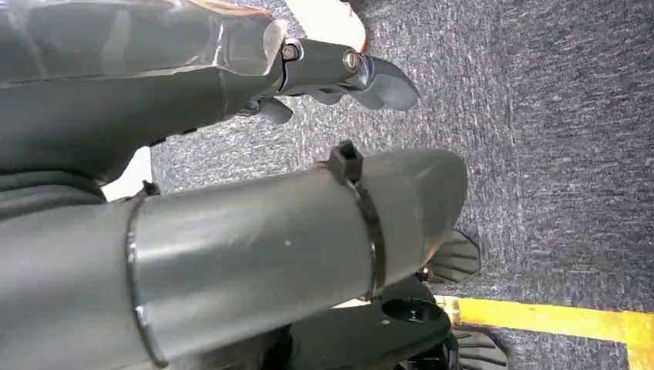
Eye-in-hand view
depth order the spot at [483, 315] vs the spot at [190, 180] - farther	spot at [190, 180]
depth to the spot at [611, 25] (inches)	18.5
depth reading for the spot at [515, 28] (inches)	21.1
distance from camera to the spot at [554, 227] (inches)	20.2
